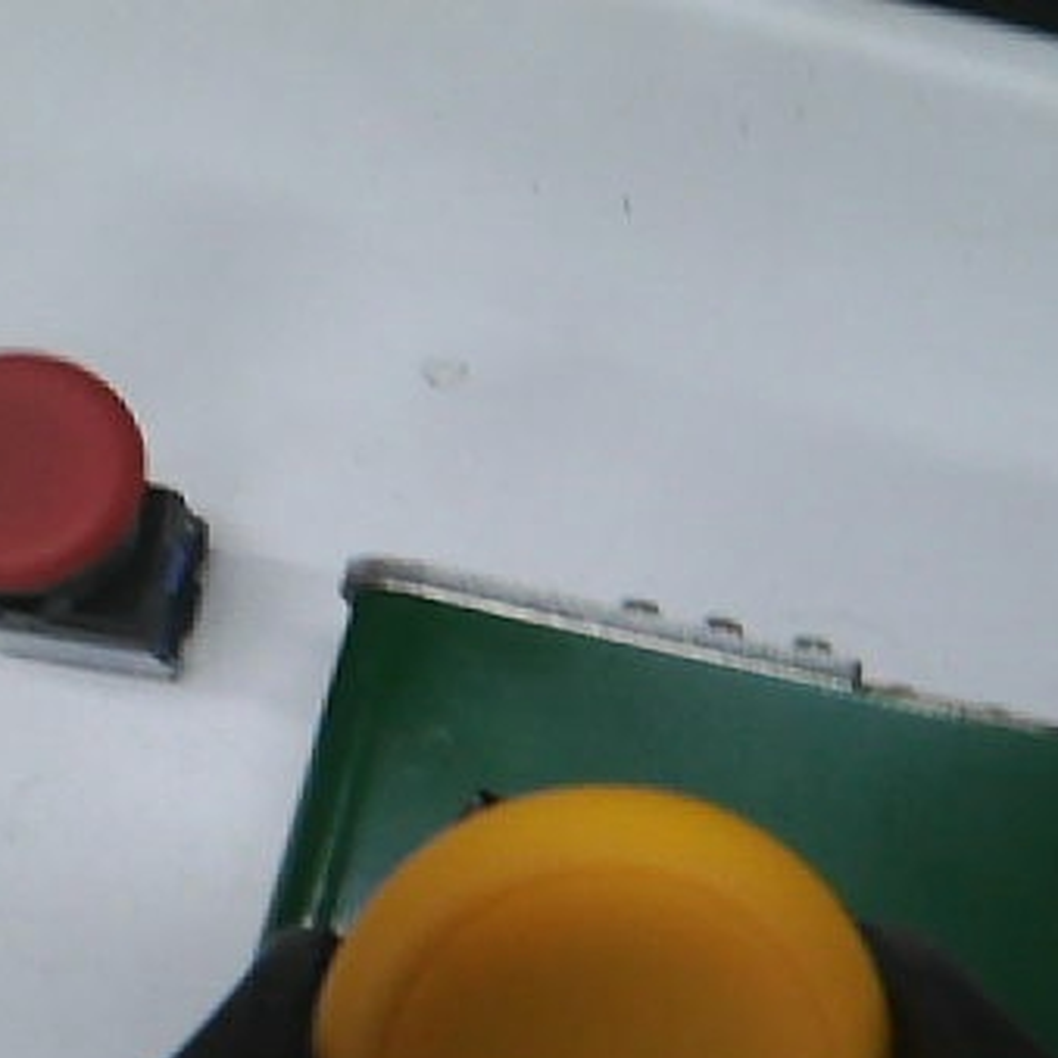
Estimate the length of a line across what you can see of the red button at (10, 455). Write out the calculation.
Actual size: about 3.6 cm
Endpoints: (10, 354), (10, 591)
Apparent size = 591 - 354 = 237 px
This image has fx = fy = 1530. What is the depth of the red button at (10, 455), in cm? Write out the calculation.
Distance = focal length * actual size / apparent size = 1530 * 3.6 / 237 = 23.2 cm
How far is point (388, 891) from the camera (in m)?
0.106
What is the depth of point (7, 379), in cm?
22.8
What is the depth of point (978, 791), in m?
0.233
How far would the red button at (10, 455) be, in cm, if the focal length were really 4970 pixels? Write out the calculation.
Distance = focal length * actual size / apparent size = 4970 * 3.6 / 237 = 75.5 cm
